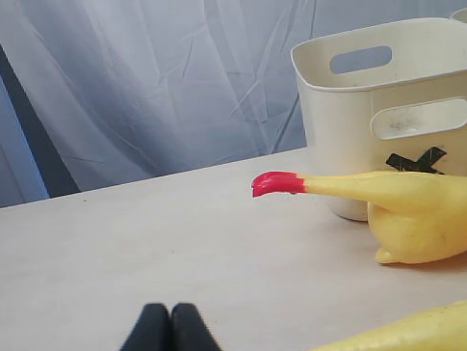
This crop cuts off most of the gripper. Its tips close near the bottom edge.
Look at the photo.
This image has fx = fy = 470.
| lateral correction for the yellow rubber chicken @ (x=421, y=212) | right |
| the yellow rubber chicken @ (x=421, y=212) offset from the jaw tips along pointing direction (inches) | 10.0 |
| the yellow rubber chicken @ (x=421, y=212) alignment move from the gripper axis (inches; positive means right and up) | 7.9, -2.5 |
